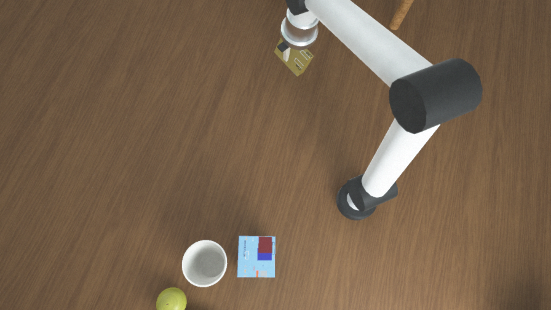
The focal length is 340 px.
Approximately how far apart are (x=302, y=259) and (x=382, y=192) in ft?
0.864

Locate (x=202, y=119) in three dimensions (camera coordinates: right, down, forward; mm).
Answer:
(-192, -95, 898)

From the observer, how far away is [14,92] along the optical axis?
35.51 inches

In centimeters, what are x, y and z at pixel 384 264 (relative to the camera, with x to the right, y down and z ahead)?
(25.3, 25.6, 79.5)

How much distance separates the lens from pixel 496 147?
90.2 centimetres

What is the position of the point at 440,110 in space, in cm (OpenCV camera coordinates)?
(18.7, -5.1, 38.8)

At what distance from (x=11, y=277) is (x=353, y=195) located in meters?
0.771

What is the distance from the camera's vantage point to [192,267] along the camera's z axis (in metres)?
0.726

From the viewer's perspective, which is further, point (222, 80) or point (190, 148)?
point (222, 80)

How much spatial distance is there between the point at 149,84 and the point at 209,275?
1.724 ft

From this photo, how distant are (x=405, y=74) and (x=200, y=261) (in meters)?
0.595

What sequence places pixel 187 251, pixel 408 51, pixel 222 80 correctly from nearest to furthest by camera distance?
pixel 408 51
pixel 187 251
pixel 222 80

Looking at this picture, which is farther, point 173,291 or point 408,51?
point 173,291

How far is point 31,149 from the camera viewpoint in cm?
85.3

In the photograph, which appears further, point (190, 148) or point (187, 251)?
point (190, 148)

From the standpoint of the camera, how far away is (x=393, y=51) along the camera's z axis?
1.460ft

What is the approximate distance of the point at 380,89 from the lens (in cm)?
94.7

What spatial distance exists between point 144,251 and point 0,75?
632 millimetres

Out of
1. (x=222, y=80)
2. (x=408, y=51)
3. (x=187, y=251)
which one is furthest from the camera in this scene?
(x=222, y=80)

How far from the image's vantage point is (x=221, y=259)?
782 mm

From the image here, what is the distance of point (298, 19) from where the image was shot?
679mm

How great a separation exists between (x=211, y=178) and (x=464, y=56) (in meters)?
0.801

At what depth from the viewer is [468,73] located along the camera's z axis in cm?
39.2
